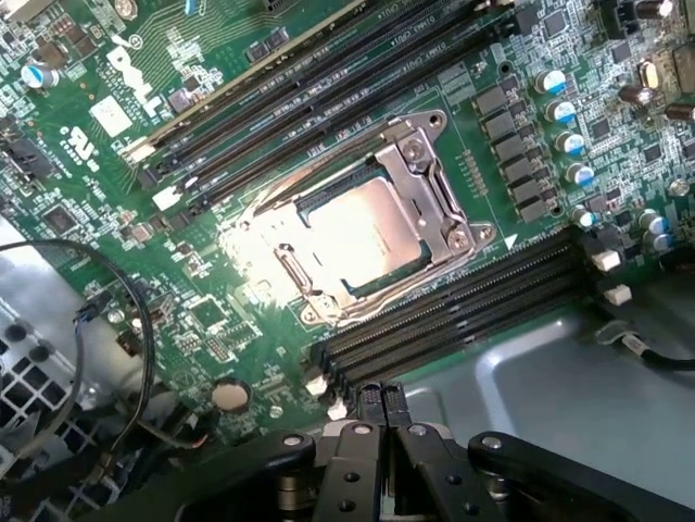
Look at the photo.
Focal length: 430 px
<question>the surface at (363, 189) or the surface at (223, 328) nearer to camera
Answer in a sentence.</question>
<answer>The nearer one is the surface at (363, 189).</answer>
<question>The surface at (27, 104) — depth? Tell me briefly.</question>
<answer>17 centimeters from the camera.</answer>
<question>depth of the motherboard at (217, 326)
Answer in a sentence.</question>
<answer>It's about 22 centimeters away.</answer>
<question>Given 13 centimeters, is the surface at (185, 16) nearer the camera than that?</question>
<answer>no</answer>
